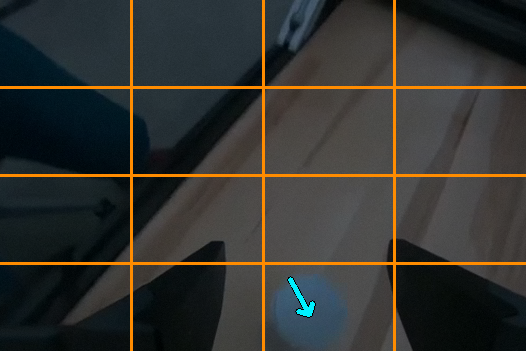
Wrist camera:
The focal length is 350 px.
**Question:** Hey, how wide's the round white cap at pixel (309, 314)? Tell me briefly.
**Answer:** Somewhere near 26 mm.

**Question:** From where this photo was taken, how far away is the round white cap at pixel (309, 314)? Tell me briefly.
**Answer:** Looks like 121 mm.

